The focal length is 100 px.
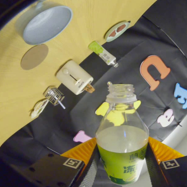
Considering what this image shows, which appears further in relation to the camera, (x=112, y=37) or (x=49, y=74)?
(x=112, y=37)

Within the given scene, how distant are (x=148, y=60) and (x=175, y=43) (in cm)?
43.6

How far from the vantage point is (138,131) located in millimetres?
87

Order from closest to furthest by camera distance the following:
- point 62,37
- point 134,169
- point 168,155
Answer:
point 168,155 < point 134,169 < point 62,37

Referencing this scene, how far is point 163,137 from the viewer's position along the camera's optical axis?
3.037 feet

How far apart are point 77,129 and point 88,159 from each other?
85.5 centimetres

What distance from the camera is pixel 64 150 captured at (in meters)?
0.908

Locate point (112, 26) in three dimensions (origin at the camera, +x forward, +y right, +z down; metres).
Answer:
(0.471, 0.070, -0.477)

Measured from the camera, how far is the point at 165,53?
0.687 metres

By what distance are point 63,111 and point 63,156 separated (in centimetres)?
79.6

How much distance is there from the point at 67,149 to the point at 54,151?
20.1 centimetres

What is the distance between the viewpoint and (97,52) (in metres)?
0.534

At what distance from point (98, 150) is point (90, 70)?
709 mm

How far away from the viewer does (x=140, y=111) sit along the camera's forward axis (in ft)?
2.750

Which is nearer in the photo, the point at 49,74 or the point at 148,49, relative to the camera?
the point at 49,74

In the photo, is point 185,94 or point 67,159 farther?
point 185,94

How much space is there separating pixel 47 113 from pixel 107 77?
2.120 ft

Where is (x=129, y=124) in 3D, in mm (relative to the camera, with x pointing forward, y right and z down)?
(91, 35, 36)

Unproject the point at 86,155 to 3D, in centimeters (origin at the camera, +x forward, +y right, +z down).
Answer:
(8.8, -1.5, 7.5)

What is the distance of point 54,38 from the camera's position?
300 mm

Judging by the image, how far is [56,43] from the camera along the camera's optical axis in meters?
0.342

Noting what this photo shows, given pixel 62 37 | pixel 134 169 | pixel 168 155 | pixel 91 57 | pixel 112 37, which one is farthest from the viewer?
pixel 91 57

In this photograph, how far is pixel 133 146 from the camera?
0.265ft
